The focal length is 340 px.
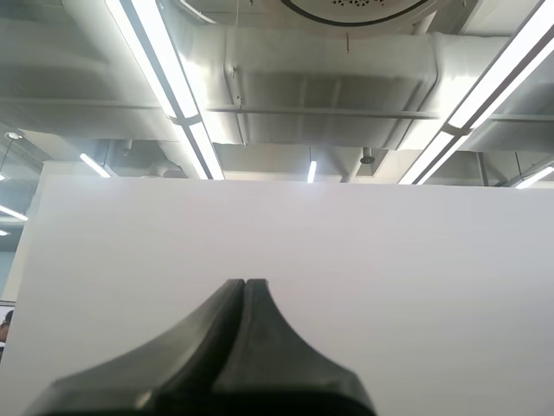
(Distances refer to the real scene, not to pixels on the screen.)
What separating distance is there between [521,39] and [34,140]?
438.5 cm

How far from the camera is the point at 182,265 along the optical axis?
0.633 metres

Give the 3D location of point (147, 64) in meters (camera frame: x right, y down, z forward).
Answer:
(-0.766, -0.808, 1.893)

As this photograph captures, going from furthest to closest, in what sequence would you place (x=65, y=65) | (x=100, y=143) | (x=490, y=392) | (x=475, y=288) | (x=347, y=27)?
(x=100, y=143) > (x=65, y=65) > (x=347, y=27) > (x=475, y=288) > (x=490, y=392)

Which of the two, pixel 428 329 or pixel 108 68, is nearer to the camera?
pixel 428 329

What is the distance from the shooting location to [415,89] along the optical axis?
2.309 meters

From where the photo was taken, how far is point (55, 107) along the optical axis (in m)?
2.563

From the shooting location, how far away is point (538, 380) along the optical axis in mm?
554

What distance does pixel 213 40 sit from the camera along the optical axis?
2.192 metres

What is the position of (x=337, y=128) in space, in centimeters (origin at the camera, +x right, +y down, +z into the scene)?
(45.3, -65.7, 281.9)

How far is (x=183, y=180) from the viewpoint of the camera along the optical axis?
0.706 m

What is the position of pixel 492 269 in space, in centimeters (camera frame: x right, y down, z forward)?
(39.0, 11.6, 61.9)

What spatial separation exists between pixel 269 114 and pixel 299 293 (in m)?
2.222

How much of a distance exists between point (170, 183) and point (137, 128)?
2476 mm

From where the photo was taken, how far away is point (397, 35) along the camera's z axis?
88.15 inches

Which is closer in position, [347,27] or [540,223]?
[540,223]

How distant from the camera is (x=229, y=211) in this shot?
674 millimetres

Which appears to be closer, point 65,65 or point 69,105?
point 65,65

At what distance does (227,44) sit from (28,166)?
126.49 inches

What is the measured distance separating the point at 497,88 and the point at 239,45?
5.175 ft

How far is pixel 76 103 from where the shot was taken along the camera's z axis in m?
2.527

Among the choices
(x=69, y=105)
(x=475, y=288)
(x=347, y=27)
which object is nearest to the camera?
(x=475, y=288)

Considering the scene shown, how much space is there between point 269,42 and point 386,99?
91.1 centimetres
